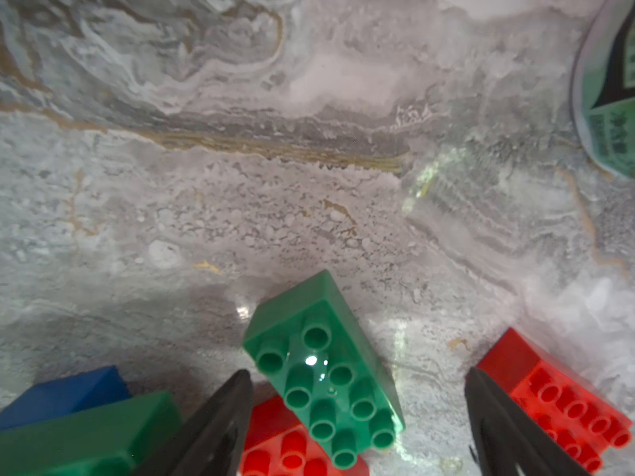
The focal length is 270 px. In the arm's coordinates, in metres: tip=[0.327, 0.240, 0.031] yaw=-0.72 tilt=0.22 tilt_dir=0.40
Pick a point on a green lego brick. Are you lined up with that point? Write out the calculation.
Green lego brick: pixel (306, 344)
Going straight down, the gripper lands at: (358, 385)
Gap right in the image ≈ -0.017 m
Gap up in the image ≈ 0.022 m
Image right, in the arm's axes = (cos(yaw), sin(yaw)) = (cos(-0.72), sin(-0.72)) = (0.752, -0.659)
Image up, in the arm's axes = (-sin(yaw), cos(yaw)) = (0.659, 0.752)
Move = gap right × image right + gap up × image up = -0.017 × (0.752, -0.659) + 0.022 × (0.659, 0.752) = (0.002, 0.028) m
Target = tip + move = (0.327, 0.240) + (0.002, 0.028) = (0.329, 0.268) m
Distance to move = √(0.002² + 0.028²) = 0.028 m
Lined up (within 0.02 m)? 0.028 ≥ 0.02, so no
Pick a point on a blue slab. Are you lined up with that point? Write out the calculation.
Blue slab: pixel (60, 397)
Going straight down, the gripper lands at: (358, 385)
Gap right in the image ≈ -0.105 m
Gap up in the image ≈ -0.003 m
Image right, in the arm's axes = (cos(yaw), sin(yaw)) = (cos(-0.72), sin(-0.72)) = (0.752, -0.659)
Image up, in the arm's axes = (-sin(yaw), cos(yaw)) = (0.659, 0.752)
Move = gap right × image right + gap up × image up = -0.105 × (0.752, -0.659) + (-0.003) × (0.659, 0.752) = (-0.081, 0.067) m
Target = tip + move = (0.327, 0.240) + (-0.081, 0.067) = (0.246, 0.307) m
Distance to move = √((-0.081)² + 0.067²) = 0.105 m
Lined up (within 0.02 m)? 0.105 ≥ 0.02, so no
